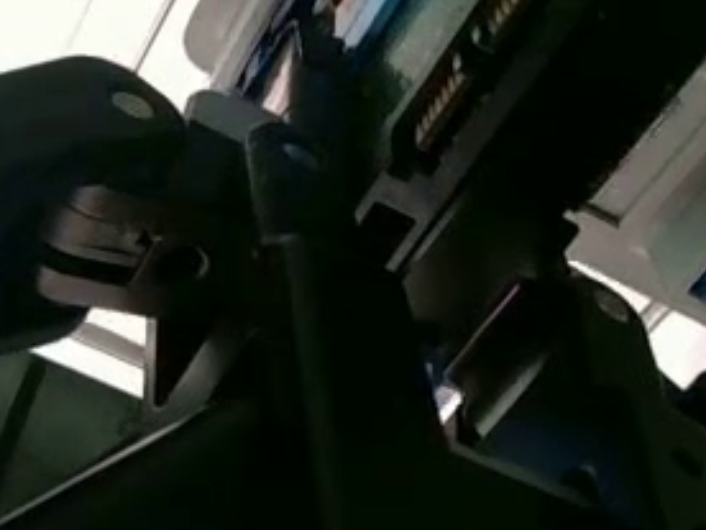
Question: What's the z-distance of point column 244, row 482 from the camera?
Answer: around 7.9 centimetres

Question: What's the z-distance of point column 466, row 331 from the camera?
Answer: around 12.8 centimetres

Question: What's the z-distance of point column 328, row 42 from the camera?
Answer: around 15.9 centimetres

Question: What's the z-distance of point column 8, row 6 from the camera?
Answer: around 27.3 centimetres

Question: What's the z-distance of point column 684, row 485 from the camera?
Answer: around 9.2 centimetres

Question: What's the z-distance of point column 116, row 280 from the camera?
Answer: around 10.8 centimetres

